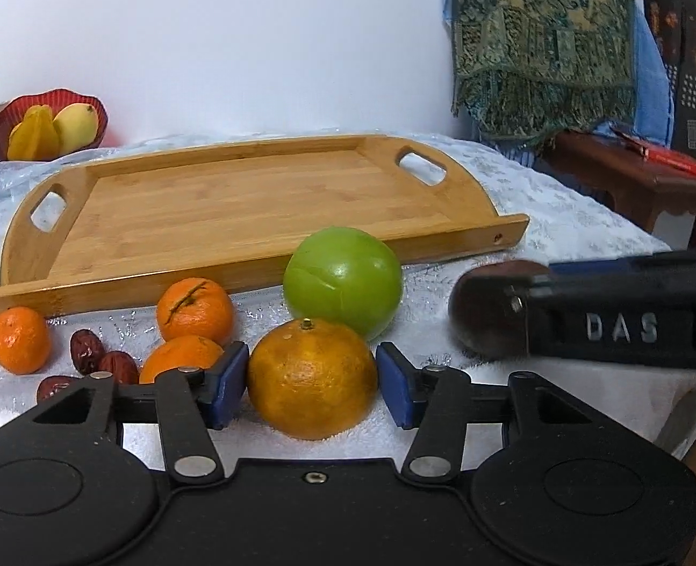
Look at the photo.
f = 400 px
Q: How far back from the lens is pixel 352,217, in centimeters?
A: 30.2 centimeters.
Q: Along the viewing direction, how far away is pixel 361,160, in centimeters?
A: 42.6 centimeters.
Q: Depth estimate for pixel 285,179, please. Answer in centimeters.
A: 36.4 centimeters.
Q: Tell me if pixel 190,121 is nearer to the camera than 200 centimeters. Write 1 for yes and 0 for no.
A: 1
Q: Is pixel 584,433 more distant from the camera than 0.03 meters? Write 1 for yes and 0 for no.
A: 1
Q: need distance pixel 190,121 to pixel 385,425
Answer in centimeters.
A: 70.8 centimeters.
